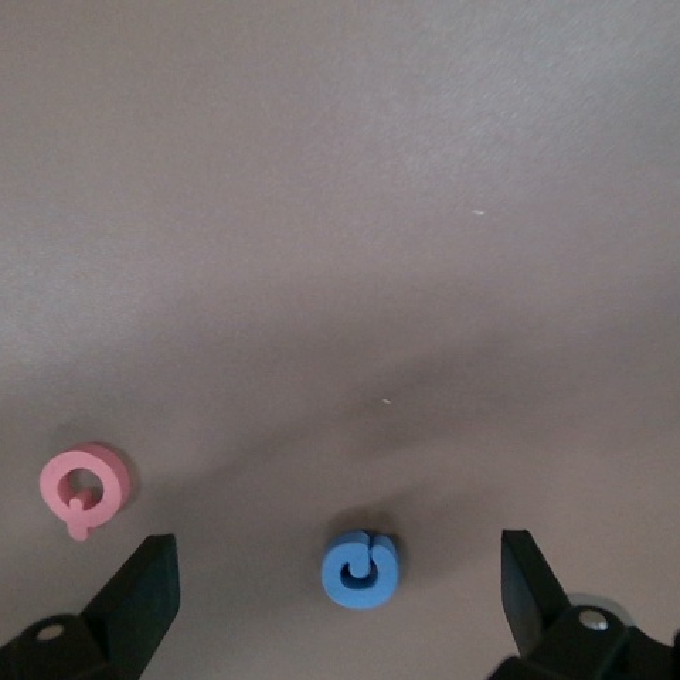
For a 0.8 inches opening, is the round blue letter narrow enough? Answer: No
